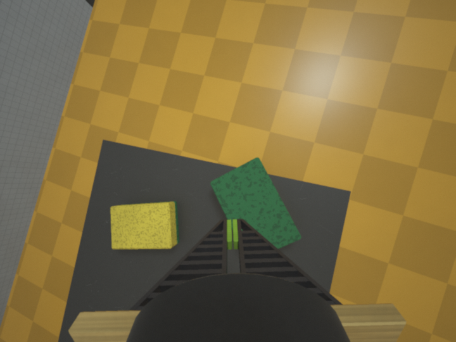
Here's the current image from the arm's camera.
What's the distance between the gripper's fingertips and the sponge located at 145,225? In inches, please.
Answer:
The gap is 7.0in.
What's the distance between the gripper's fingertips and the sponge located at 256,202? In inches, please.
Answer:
The gap is 4.3in.
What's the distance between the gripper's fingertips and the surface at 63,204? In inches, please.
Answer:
The gap is 12.9in.
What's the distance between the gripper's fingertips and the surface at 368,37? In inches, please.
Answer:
The gap is 10.7in.
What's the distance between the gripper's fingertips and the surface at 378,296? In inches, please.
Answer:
The gap is 8.6in.
